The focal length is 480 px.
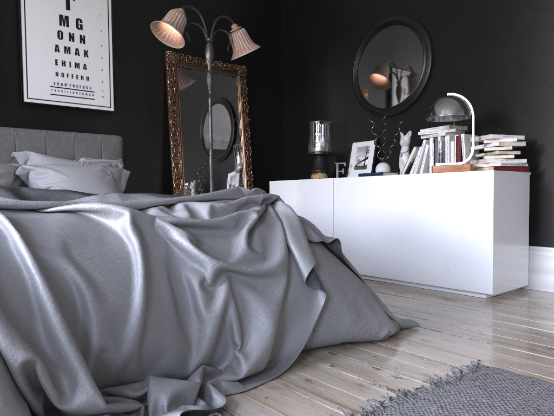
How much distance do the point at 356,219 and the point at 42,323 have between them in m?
3.03

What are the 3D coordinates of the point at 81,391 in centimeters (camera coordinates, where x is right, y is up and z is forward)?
(-57, -51, 141)

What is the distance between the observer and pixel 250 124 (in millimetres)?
5526

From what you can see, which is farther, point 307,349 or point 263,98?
point 263,98

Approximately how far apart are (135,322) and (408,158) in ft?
10.0

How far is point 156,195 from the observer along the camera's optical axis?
8.62ft

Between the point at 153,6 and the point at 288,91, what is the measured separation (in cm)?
179

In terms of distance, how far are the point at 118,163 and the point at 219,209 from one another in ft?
7.96

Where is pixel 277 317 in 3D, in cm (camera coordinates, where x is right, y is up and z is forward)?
(0, -42, 200)

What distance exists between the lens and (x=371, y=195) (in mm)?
4009

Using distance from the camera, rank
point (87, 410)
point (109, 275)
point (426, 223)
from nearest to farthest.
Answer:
point (87, 410), point (109, 275), point (426, 223)

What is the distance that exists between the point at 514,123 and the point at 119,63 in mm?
3505

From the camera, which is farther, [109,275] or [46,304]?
[109,275]

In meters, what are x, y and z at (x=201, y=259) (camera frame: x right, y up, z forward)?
(-0.30, -0.17, 1.90)

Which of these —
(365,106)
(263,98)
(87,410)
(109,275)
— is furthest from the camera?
(263,98)

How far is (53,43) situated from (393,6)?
309 cm

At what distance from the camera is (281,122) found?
19.1 ft

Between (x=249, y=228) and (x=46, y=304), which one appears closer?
(x=46, y=304)

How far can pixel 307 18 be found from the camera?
17.9 ft

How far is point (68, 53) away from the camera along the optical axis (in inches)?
165

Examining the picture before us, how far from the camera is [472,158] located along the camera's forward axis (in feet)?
12.3

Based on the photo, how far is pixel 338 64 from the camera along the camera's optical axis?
5.11 m

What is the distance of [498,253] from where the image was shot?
327cm
